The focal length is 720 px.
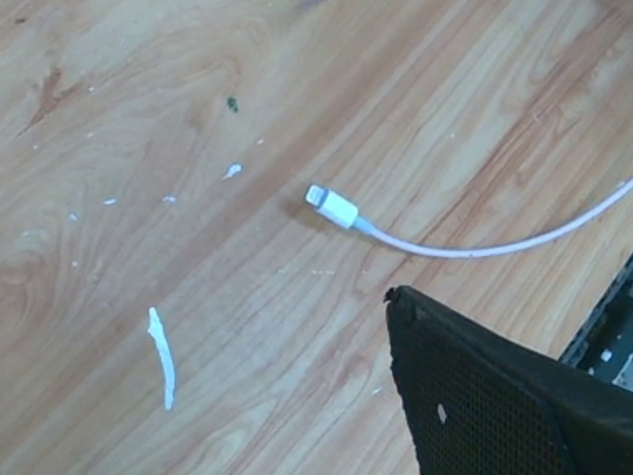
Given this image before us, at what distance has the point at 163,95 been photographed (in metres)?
0.256

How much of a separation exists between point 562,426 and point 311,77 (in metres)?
0.209

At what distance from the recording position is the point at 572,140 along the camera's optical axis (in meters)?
0.317

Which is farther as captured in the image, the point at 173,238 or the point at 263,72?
the point at 263,72

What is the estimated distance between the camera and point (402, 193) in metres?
0.283

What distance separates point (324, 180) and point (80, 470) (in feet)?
0.438

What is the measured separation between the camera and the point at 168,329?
0.241 metres

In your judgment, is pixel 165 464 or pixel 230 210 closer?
pixel 165 464

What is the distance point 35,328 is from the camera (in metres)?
0.225

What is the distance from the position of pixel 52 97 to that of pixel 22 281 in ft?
0.218

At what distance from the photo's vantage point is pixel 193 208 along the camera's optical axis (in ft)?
0.827

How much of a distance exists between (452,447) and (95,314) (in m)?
0.146

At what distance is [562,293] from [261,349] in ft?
0.404

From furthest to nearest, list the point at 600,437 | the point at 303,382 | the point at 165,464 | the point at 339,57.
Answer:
the point at 339,57 → the point at 303,382 → the point at 165,464 → the point at 600,437

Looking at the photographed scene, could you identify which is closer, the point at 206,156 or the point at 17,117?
the point at 17,117

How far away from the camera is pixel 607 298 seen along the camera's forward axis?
307mm

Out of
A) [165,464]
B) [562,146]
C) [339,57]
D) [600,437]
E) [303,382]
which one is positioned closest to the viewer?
[600,437]

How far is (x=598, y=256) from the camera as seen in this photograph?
0.309 metres

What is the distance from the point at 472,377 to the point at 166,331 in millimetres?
146

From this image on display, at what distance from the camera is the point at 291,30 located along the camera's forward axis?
28.0 cm

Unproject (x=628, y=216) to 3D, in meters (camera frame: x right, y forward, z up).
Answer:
(0.123, 0.319, 0.009)

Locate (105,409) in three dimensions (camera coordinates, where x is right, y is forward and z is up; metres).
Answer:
(-0.069, 0.228, -0.057)

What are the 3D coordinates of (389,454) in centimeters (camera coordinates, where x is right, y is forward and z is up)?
(2.3, 26.2, -7.5)
